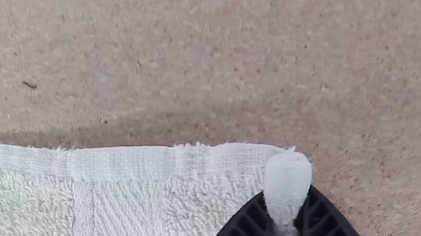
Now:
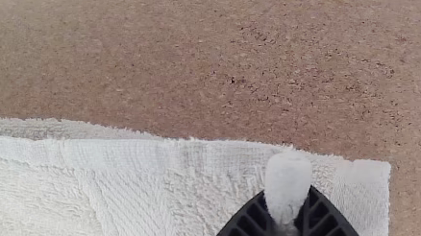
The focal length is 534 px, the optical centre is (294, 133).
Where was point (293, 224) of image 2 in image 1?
moved
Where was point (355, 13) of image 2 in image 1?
[368, 225]
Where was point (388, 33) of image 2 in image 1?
out of view
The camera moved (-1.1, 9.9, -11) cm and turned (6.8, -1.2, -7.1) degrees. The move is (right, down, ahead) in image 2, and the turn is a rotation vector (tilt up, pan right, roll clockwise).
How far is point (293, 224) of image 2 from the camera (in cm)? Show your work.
Same point in image 1: it moved, so can't triangulate
Estimated depth ~ 14.4 cm
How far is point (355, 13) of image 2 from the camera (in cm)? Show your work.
Same point in image 1: (368, 225)
Lens distortion: small
Without the rotation = (368, 225) rotated by (-6.8, 1.2, 7.1) degrees = (365, 302)
Parallax in y = 302 - 13 = 289 px
Pixels from centre = 302 - 133 = 169 px
Depth = (focal length * move down - pixels from centre * move ahead) / parallax = (534 * 9.9 - 169 * (-11)) / 289 = (5286.6 - (-1859)) / 289 = 7145.6 / 289 = 24.7 cm
